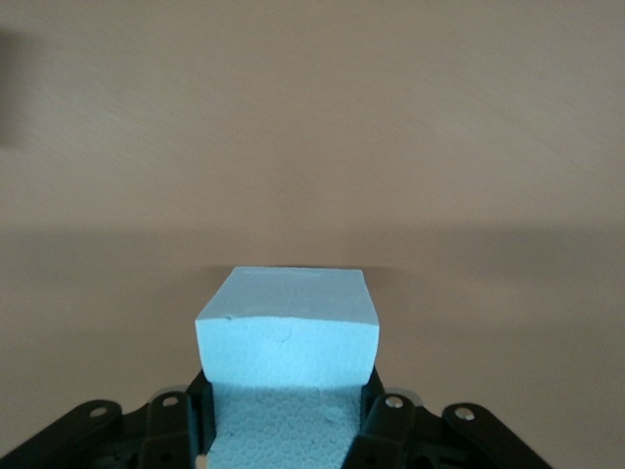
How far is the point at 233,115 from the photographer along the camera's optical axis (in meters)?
0.20

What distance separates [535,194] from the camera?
0.21 metres

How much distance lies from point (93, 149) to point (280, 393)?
165 millimetres

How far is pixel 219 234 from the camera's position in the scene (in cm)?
21.0

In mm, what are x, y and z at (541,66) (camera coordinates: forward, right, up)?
(197, 119, 91)

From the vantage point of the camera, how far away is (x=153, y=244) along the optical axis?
0.21m

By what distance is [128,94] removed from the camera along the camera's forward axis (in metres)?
0.20

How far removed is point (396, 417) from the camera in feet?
0.33

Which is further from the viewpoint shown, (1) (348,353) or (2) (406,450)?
(1) (348,353)

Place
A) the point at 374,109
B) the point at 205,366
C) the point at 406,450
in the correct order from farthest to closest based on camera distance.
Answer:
the point at 374,109 → the point at 205,366 → the point at 406,450

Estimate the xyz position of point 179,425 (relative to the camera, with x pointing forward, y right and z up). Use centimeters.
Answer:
(9.7, -3.5, -4.8)

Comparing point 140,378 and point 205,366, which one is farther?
point 140,378

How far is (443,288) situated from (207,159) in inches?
5.90

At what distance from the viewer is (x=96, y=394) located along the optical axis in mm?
225

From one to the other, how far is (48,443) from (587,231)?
10.00 inches

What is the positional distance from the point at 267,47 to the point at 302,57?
1.9 cm

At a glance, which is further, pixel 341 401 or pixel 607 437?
pixel 607 437

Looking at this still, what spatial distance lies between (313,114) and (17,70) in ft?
0.52

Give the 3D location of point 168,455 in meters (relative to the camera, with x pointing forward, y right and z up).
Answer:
(0.087, -0.034, -0.050)

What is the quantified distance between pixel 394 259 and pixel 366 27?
0.12 meters

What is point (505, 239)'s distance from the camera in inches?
8.32

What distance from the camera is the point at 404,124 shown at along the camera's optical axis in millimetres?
202

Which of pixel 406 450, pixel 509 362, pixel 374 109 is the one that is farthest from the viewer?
pixel 509 362
